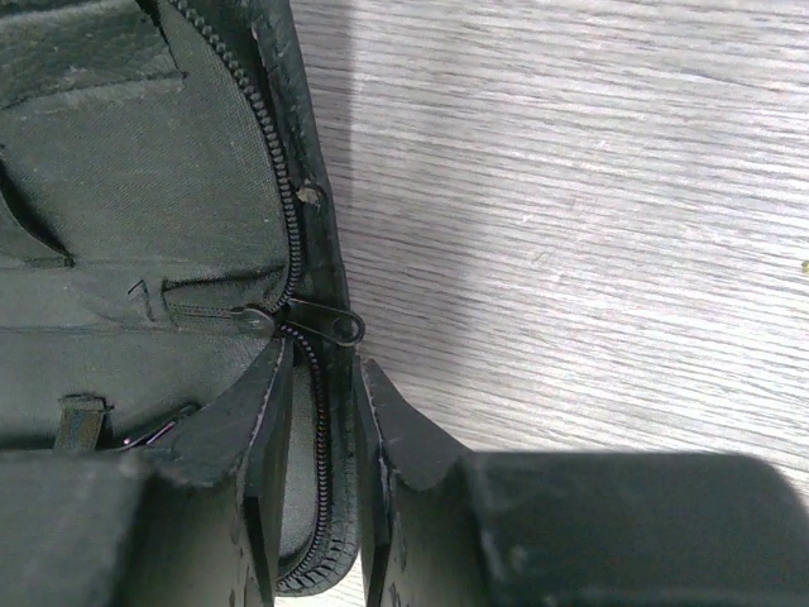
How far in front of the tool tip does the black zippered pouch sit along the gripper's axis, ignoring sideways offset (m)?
Around 0.032 metres

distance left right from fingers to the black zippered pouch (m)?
0.074 metres to the left

